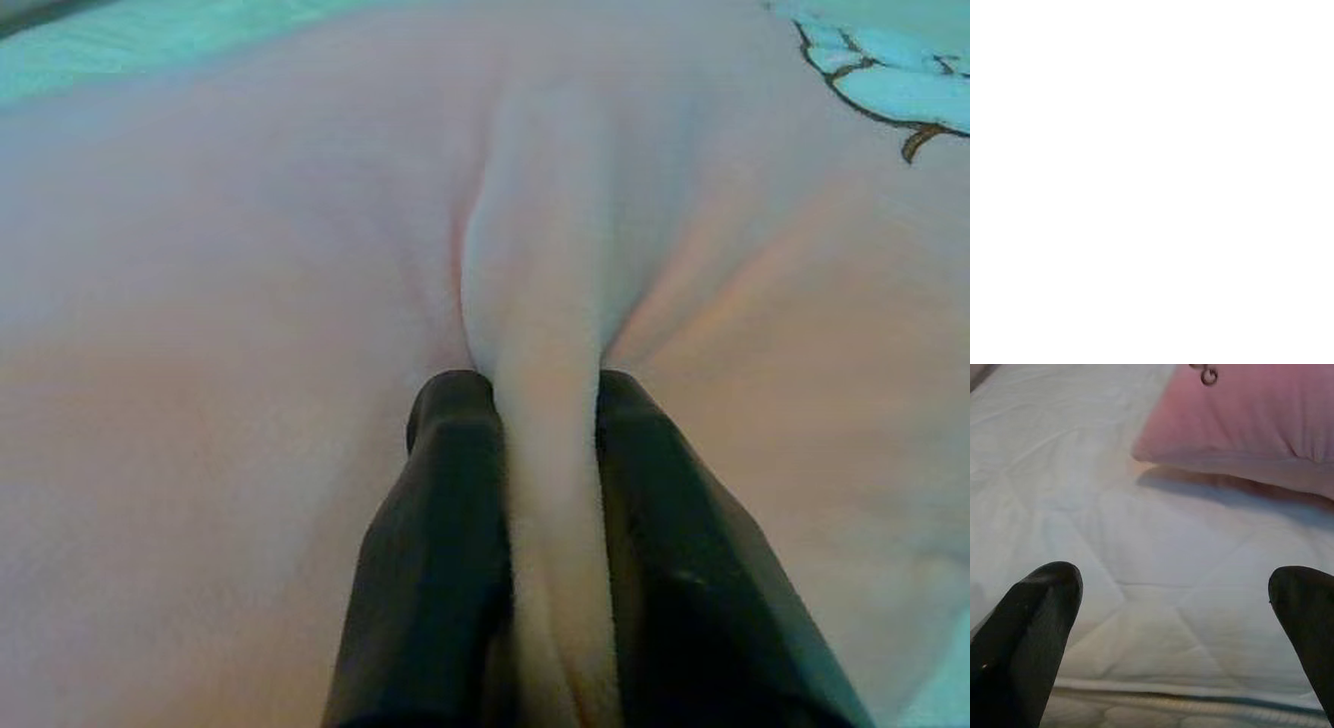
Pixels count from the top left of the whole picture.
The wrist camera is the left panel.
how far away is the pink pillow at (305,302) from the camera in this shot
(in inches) Around 4.2 in.
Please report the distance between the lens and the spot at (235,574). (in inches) Maybe 3.2 in.
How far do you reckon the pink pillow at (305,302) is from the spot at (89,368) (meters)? I get 0.034 m.
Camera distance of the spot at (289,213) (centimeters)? 11.1 cm or so.
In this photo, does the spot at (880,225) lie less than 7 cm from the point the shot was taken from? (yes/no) no
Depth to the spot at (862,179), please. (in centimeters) The camera is 12.1 cm from the spot at (862,179).
